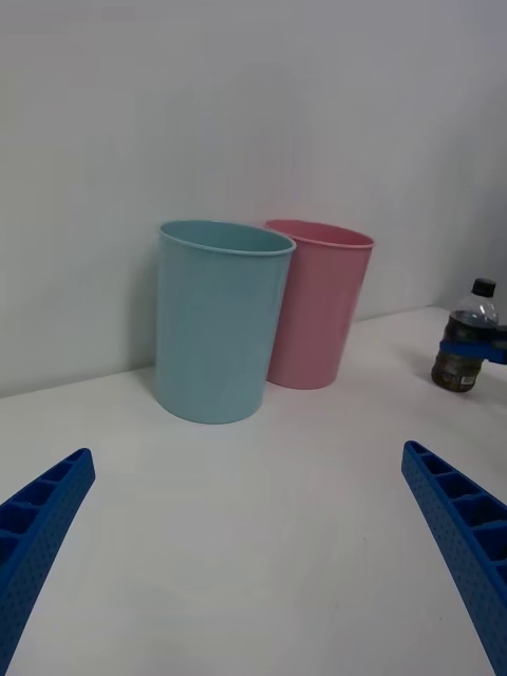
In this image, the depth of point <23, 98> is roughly 41 centimeters.
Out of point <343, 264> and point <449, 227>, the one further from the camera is point <449, 227>.
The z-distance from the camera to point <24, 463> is 39 centimeters.
